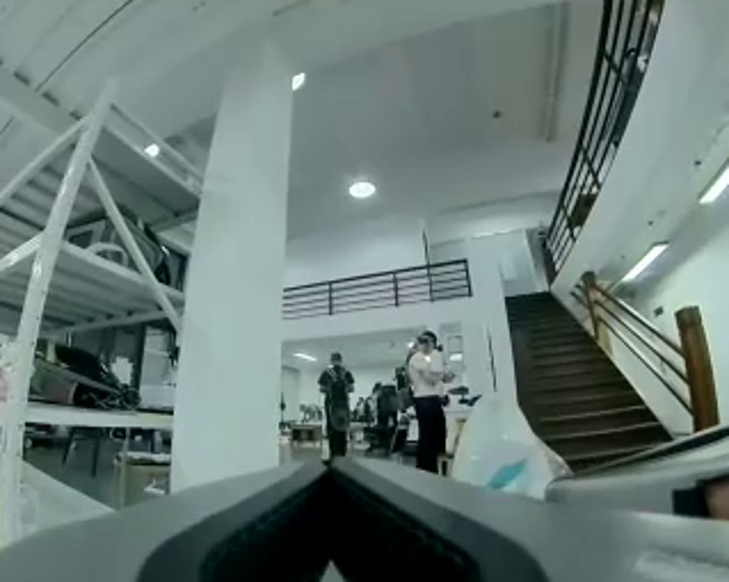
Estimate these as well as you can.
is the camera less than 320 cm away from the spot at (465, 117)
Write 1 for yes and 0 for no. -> 0
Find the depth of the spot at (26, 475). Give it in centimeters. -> 102.5 cm
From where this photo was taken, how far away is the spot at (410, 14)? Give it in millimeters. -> 1254 mm
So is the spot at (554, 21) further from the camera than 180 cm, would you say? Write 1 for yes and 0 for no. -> 1
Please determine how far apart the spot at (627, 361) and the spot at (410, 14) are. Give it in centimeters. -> 388.6 cm
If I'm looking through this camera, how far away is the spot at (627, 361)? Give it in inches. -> 131.2 in
